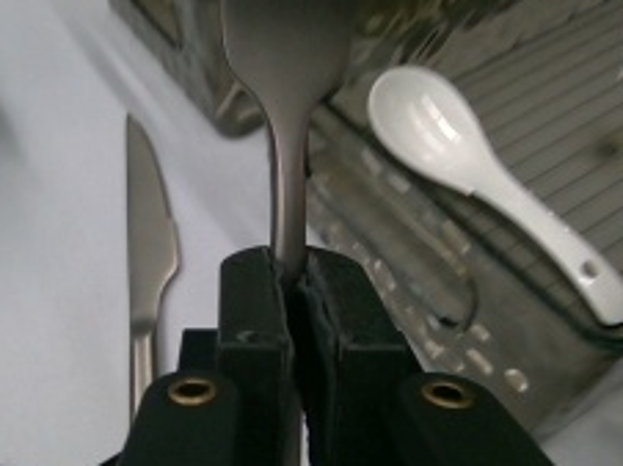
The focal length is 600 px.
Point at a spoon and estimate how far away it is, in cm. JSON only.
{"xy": [425, 128], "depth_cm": 25.4}
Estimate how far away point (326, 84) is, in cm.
8.4
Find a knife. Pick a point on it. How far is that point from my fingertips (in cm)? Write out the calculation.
Where the fingertips would meet: pixel (272, 285), depth ≈ 11.2 cm
Knife: pixel (155, 257), depth ≈ 24.8 cm
Forward = object depth - fingertip depth = 24.8 - 11.2 = 13.6 cm
Right of the fingertips ≈ -3.8 cm
Down from the fingertips ≈ -0.4 cm
Distance = sqrt(forward^2 + right^2 + down^2) = sqrt(13.6^2 + (-3.8)^2 + (-0.4)^2) = 14.1 cm
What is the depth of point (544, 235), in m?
0.225
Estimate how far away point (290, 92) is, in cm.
8.3
